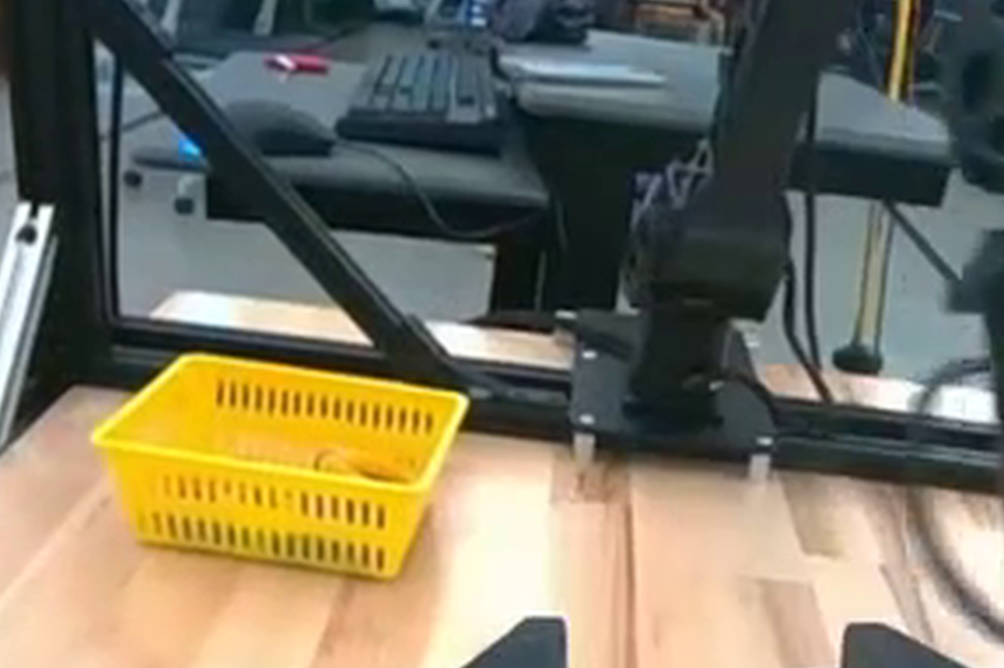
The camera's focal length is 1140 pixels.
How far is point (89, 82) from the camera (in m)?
0.602
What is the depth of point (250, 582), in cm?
51.8
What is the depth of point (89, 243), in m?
0.642
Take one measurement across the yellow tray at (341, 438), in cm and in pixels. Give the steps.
True span: about 15.5 cm
Edges: (95, 435), (430, 487)
Span in pixels = sqrt((430 - 95)^2 + (487 - 435)^2) = 339 px
